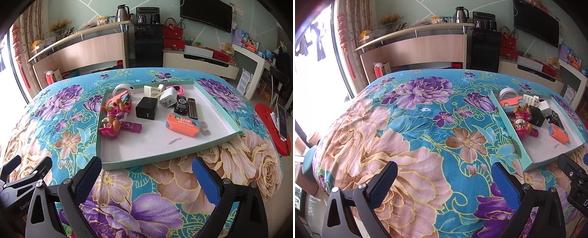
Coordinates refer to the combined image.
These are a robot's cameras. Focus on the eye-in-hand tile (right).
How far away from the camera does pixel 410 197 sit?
138 millimetres

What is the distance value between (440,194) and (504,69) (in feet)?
4.96

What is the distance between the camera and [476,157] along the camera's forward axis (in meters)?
0.18

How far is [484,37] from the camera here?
870 millimetres

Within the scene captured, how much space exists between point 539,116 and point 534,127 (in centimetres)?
3.2

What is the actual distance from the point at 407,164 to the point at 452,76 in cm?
36.8

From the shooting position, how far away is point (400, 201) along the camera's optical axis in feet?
0.44

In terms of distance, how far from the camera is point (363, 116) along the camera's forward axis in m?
0.27

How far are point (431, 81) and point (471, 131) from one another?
274mm

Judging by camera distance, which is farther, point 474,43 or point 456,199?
point 474,43

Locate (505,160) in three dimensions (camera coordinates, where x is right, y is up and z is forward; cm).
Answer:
(10.8, -5.4, 16.9)

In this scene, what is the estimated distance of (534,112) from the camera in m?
0.21

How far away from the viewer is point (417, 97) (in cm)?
31.8

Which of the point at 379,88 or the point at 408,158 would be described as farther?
the point at 379,88

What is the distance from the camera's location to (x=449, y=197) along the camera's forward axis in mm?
138

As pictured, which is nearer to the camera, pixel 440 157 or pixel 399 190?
pixel 399 190

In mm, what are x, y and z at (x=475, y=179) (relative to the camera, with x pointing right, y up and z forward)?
(48, -75, 153)

